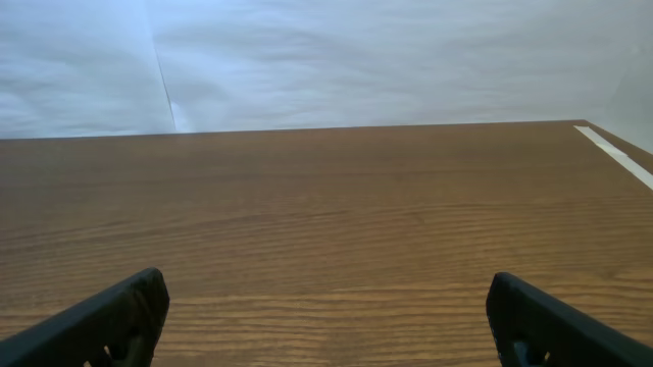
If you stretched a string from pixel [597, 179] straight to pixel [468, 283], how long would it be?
~12.6 inches
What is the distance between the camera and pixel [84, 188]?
~18.5 inches
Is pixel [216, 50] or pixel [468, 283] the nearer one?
pixel [468, 283]
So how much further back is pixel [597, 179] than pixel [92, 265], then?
~5.4 inches
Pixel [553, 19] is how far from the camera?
~22.4 inches
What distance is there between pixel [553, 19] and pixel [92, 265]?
~30.2 inches
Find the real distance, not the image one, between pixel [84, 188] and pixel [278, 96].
~13.1 inches
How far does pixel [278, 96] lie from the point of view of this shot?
~23.7 inches
